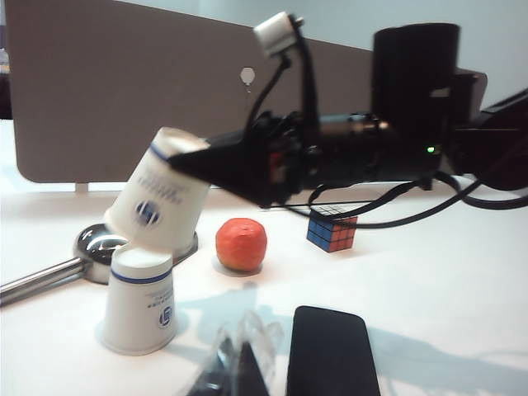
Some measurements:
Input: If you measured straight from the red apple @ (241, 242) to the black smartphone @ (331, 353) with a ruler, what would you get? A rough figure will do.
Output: 0.18 m
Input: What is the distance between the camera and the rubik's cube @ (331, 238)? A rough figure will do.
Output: 0.60 m
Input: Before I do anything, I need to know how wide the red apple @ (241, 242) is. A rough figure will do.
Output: 0.07 m
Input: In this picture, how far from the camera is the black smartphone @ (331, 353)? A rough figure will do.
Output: 0.37 m
